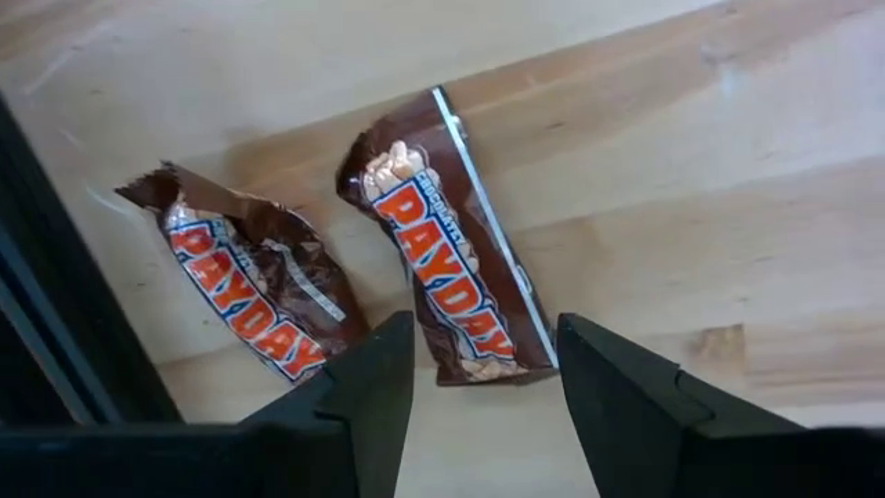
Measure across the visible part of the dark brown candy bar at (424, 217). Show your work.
Physical span ≈ 8.2 cm
Opposite edges: (381, 119), (497, 380)
Span in the image = √((497 - 381)² + (380 - 119)²) = 286 px
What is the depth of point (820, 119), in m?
0.113
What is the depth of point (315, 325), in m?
0.136
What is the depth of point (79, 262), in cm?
15.9
